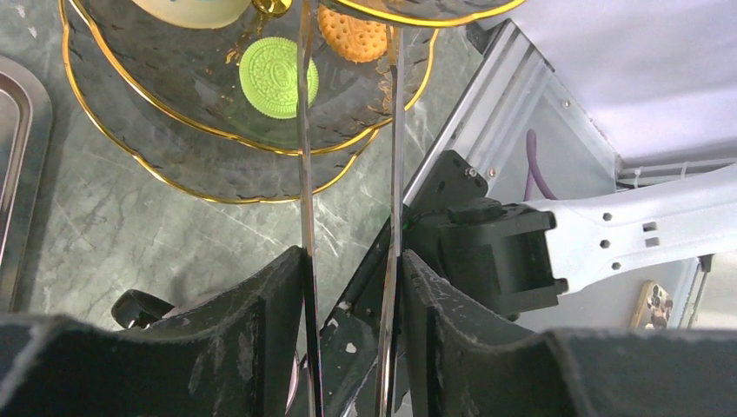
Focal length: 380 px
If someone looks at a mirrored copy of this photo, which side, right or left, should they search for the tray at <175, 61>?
Right.
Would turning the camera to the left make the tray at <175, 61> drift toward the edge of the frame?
No.
